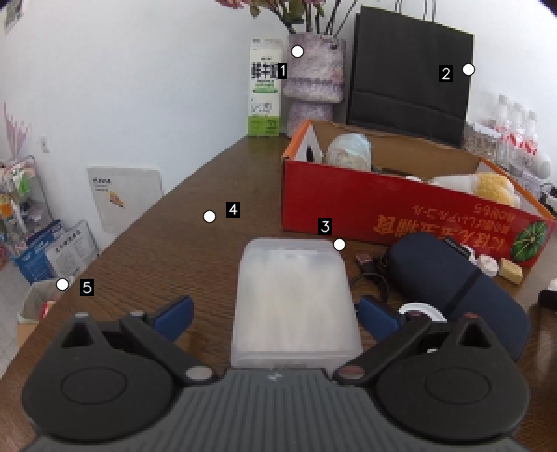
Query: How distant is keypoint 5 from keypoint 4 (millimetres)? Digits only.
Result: 793
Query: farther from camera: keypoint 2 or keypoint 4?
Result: keypoint 2
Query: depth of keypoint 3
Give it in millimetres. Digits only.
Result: 227
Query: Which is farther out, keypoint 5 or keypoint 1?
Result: keypoint 5
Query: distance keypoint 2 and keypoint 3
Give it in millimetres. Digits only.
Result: 474
